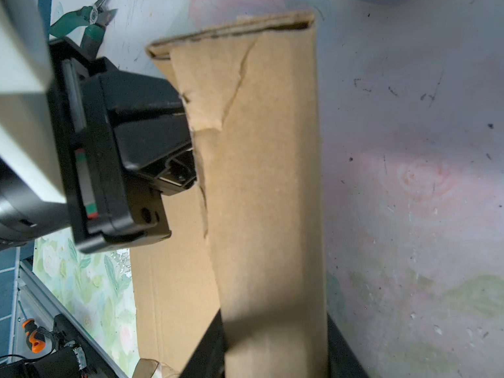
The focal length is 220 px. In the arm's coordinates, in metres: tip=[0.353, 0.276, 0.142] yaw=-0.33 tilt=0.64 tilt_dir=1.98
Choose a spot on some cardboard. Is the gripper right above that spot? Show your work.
Cardboard: pixel (241, 69)
Where the gripper would land: (268, 314)
Gap right in the image: about 0.008 m, after correcting for the viewing angle (in raw pixels, the point is left of the landing spot)
Gap up in the image: about 0.082 m
Image right, in the arm's axes = (cos(yaw), sin(yaw)) = (cos(-0.33), sin(-0.33)) = (0.946, -0.324)
Image up, in the arm's axes = (-sin(yaw), cos(yaw)) = (0.324, 0.946)
Move = gap right * image right + gap up * image up = 0.008 * (0.946, -0.324) + 0.082 * (0.324, 0.946) = (0.034, 0.075) m
New position = tip + move = (0.353, 0.276) + (0.034, 0.075) = (0.387, 0.351) m
Distance to move = sqrt(0.034^2 + 0.075^2) = 0.082 m
Lined up (within 0.02 m)? 0.082 >= 0.02, so no
